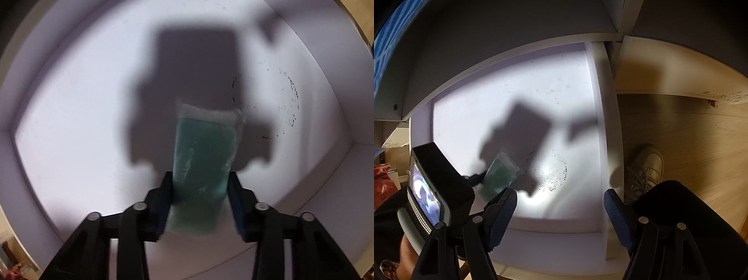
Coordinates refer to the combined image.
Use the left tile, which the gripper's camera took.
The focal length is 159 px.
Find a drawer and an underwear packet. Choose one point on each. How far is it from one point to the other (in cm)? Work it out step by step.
Drawer: pixel (73, 108), depth ≈ 13.2 cm
Underwear packet: pixel (204, 160), depth ≈ 10.4 cm
Difference in the image plane ≈ 14.9 cm
Depth difference = 13.2 - 10.4 = 2.8 cm
Total distance = √(difference in the image plane² + depth difference²) = √(14.9² + 2.8²) = 15.2 cm
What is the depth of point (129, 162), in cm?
13.6
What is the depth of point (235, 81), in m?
0.138
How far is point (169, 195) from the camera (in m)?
0.098
